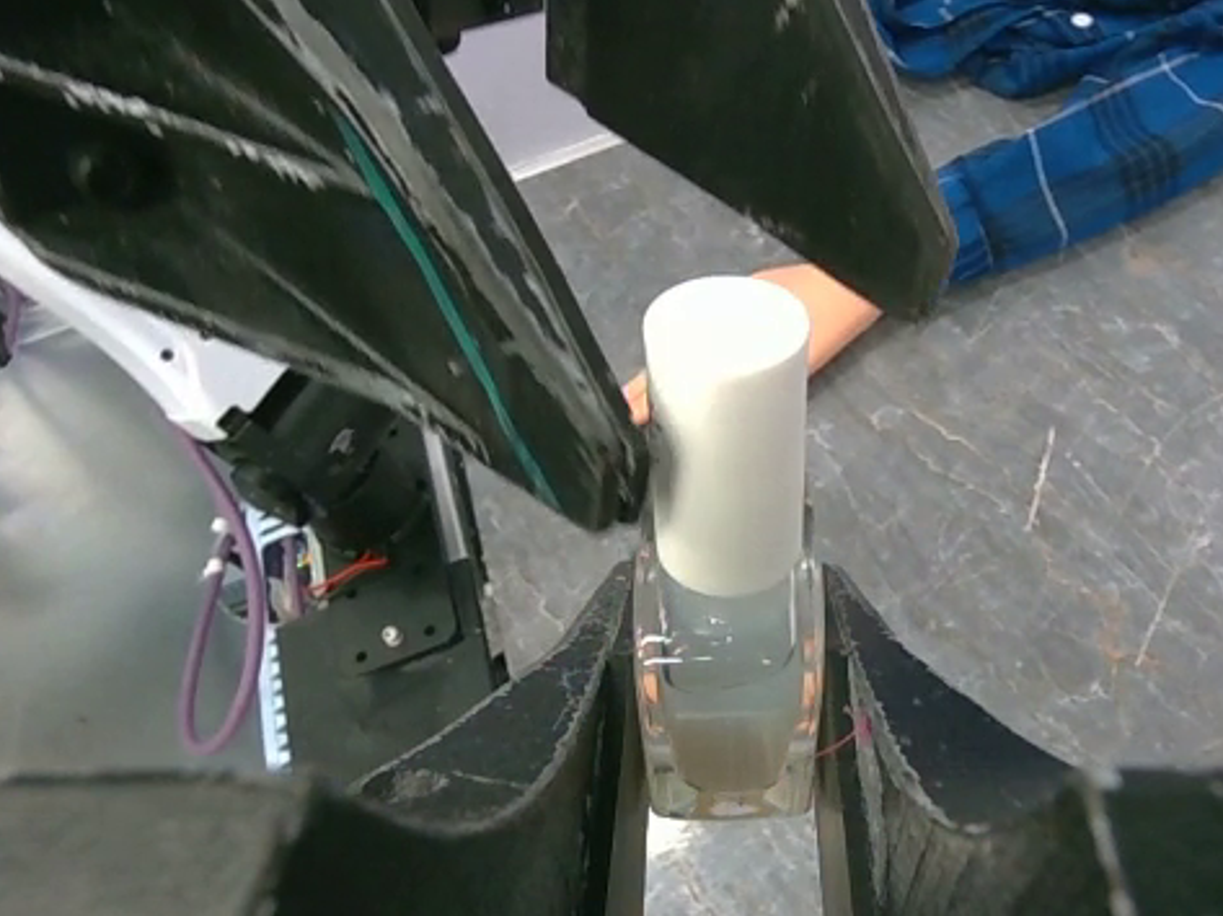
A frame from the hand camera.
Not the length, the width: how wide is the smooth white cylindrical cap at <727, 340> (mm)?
Best guess: 13 millimeters.
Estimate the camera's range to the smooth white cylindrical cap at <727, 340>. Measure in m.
Close to 0.091 meters.
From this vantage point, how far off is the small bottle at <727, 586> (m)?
Approximately 0.105 meters.
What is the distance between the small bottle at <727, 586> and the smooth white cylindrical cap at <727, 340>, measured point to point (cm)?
approx 2.8 centimeters
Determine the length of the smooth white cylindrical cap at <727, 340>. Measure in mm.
Roughly 33 millimeters.
